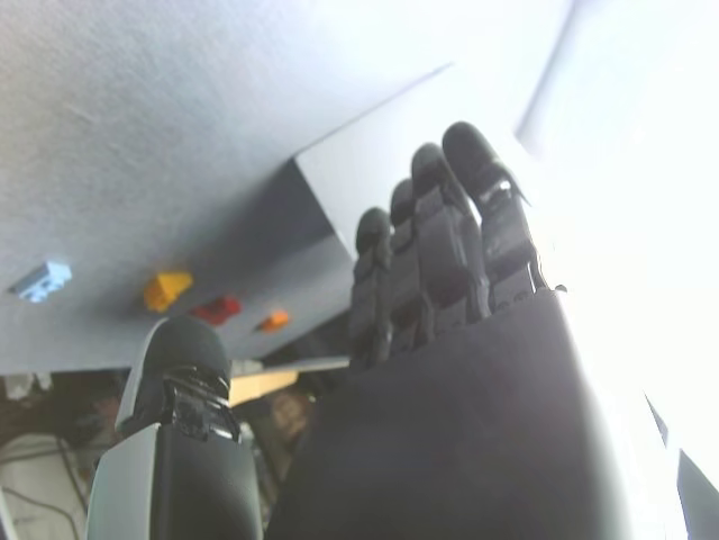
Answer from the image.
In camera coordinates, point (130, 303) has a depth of 34.7 centimeters.
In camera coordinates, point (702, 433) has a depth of 50.2 centimeters.
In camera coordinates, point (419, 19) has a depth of 22.3 centimeters.
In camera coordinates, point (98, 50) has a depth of 14.9 centimeters.
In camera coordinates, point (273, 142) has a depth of 25.2 centimeters.
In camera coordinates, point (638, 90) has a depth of 30.8 centimeters.
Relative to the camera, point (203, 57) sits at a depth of 17.6 centimeters.
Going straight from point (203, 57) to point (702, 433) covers 69.4 centimeters.
